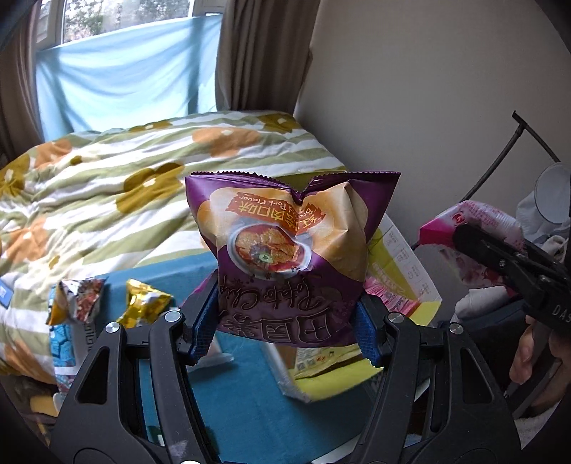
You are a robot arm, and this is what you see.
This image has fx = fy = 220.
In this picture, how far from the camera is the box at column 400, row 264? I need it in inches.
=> 13.3 in
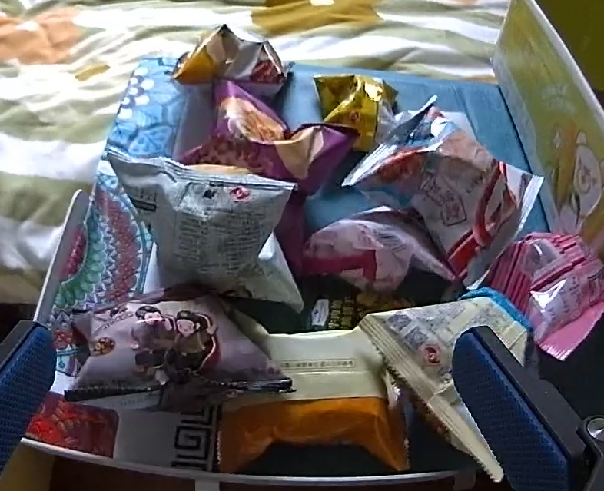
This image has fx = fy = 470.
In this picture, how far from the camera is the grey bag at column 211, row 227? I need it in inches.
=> 10.1 in
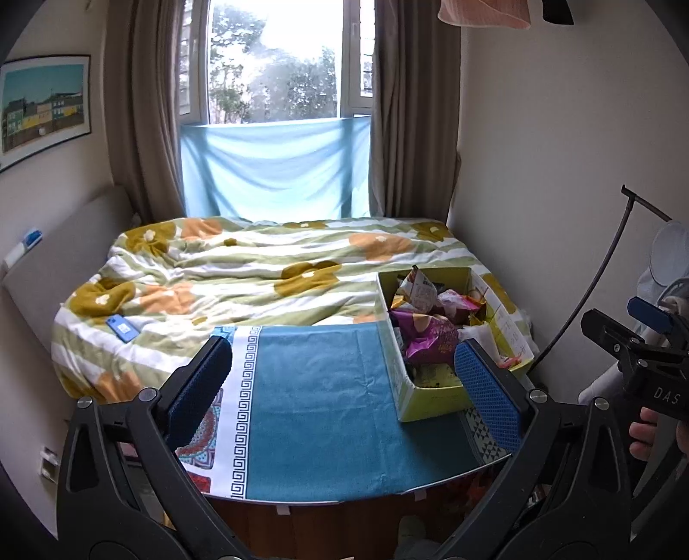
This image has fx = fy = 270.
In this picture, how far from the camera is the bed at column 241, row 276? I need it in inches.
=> 44.4 in
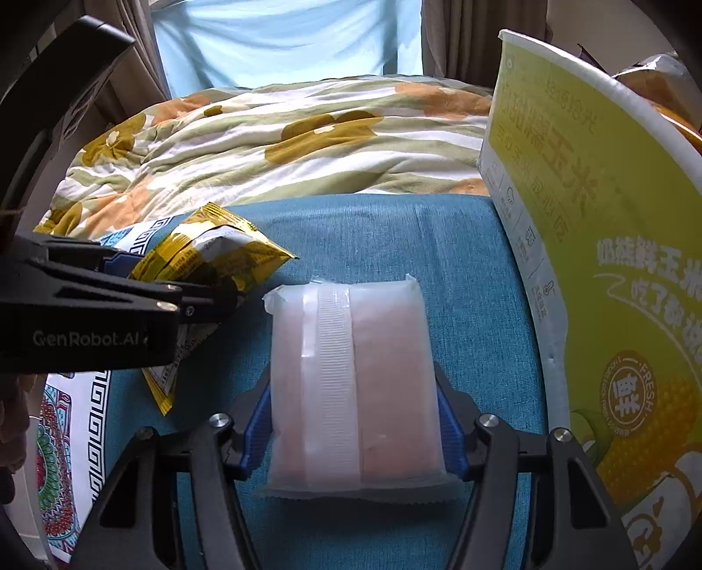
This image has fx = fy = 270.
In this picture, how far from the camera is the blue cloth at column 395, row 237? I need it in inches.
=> 6.5 in
